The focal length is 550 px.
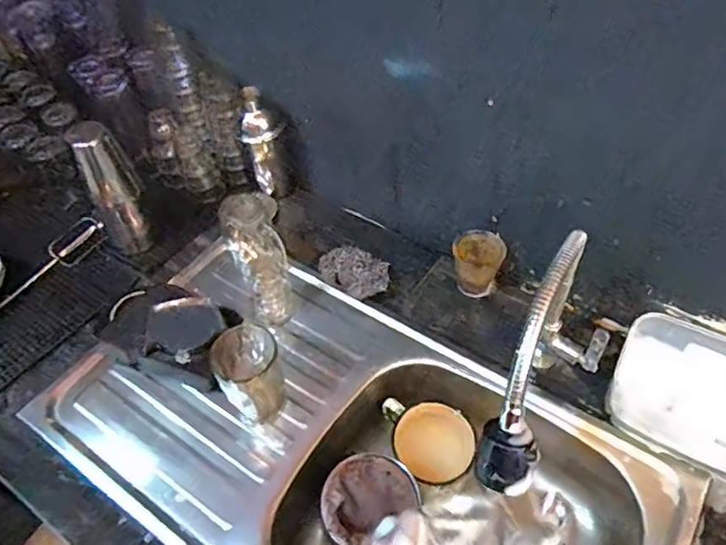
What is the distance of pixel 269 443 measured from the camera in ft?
2.352

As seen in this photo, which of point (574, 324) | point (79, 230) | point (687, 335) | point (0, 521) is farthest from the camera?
point (0, 521)

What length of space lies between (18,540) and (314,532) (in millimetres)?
1061

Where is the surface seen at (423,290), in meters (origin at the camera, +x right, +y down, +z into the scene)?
(0.090, 0.027, 0.827)

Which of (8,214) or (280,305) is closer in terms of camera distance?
(280,305)

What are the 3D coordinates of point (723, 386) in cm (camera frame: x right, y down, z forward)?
(44.1, 14.0, 67.3)

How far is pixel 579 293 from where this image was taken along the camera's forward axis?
2.530 feet

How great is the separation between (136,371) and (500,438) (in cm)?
51.6

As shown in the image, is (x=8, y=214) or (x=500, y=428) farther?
(x=8, y=214)

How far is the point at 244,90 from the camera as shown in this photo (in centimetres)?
86.4

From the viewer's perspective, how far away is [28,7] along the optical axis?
3.439 ft

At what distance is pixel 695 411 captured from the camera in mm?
664

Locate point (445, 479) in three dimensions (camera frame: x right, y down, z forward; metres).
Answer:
(0.101, 0.252, 0.675)

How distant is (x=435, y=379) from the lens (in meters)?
0.790

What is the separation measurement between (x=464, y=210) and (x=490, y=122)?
0.424 ft

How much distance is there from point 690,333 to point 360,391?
42.4 centimetres

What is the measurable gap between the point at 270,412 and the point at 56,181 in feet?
1.928

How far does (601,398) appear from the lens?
703 millimetres

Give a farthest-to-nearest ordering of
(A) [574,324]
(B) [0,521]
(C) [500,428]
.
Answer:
(B) [0,521] → (A) [574,324] → (C) [500,428]

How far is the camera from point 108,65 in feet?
3.185

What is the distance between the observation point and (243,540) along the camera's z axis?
631mm

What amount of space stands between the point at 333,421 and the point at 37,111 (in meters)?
0.725

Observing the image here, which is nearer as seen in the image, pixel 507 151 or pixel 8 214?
pixel 507 151
